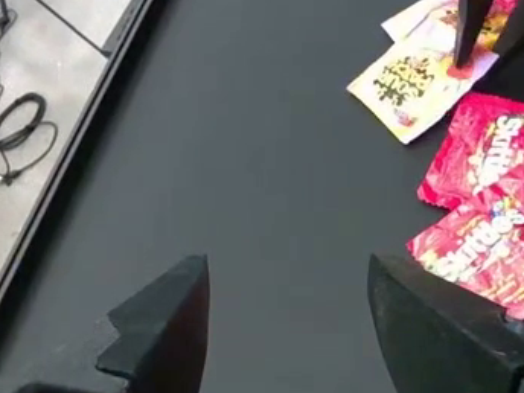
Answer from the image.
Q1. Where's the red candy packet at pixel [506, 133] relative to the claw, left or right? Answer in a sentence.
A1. To reach the red candy packet at pixel [506, 133], the hand has to go right.

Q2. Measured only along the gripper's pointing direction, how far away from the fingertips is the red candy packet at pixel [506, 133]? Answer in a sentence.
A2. In the pointing direction, the distance still to close between the jaws and the red candy packet at pixel [506, 133] is 7.9 inches.

